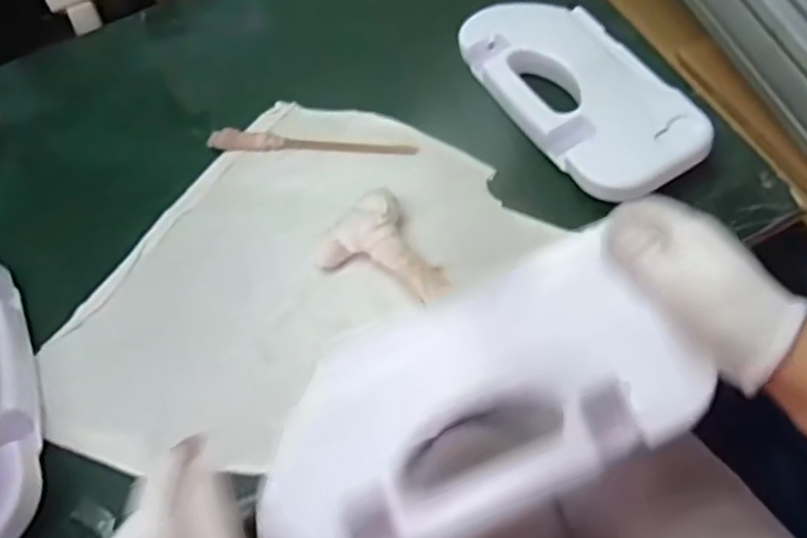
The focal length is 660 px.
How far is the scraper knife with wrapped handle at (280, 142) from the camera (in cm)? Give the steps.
Opposite edges: (207, 144), (414, 146)
True size ≈ 20.0 cm
Size in the image = √((414 − 207)² + (146 − 144)²) = 207 px
Distance from the camera = focal length × true size / size in the image = 660 × 20.0 / 207 = 63.8 cm
